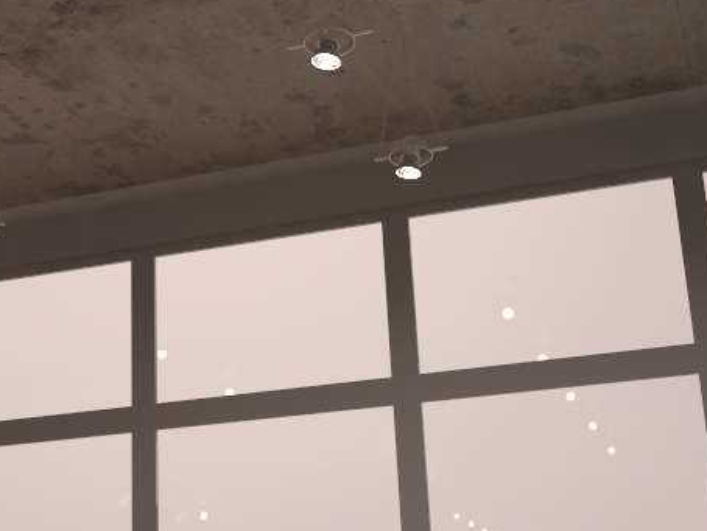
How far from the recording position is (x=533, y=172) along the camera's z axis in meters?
4.95

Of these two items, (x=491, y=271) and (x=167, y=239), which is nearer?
(x=491, y=271)

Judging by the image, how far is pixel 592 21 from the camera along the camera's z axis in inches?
173

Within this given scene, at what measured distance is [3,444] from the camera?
17.4ft

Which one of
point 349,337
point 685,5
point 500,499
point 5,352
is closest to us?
point 685,5

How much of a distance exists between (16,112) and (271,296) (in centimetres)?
117

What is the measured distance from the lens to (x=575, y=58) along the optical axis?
15.2 feet

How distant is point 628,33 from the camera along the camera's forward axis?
450cm

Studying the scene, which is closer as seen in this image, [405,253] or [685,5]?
[685,5]

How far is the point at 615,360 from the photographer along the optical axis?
15.5 ft

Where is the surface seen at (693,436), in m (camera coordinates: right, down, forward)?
(1.09, 0.55, 4.58)

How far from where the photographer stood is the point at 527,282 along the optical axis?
4.89 metres

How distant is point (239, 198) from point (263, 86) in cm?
69

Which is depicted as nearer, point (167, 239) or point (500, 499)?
point (500, 499)

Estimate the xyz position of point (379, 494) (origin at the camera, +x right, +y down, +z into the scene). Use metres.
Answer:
(0.09, 0.80, 4.82)

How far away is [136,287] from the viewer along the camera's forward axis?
532 centimetres

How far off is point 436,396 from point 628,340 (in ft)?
2.19

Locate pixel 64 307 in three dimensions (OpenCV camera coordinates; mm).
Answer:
(-1151, 168, 5399)

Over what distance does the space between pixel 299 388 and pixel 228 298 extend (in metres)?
0.47

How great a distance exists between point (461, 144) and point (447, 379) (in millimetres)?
882

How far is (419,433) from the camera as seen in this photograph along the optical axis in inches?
190

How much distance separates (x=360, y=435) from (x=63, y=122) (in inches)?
60.7

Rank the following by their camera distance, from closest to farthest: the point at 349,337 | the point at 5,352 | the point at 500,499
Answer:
the point at 500,499
the point at 349,337
the point at 5,352
